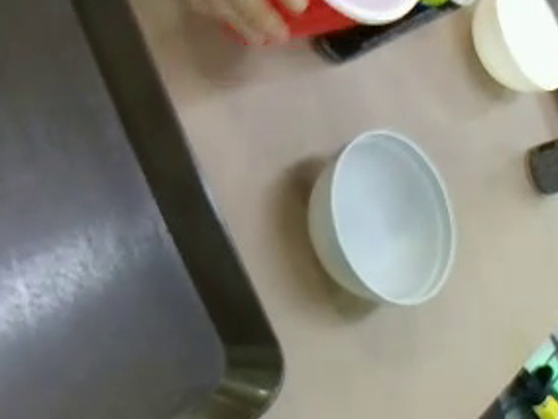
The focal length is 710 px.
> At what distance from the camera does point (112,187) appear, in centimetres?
38.7 cm
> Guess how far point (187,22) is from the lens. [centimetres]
44.8 cm
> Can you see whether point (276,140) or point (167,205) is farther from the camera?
point (276,140)
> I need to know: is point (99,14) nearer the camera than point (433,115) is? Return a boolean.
true
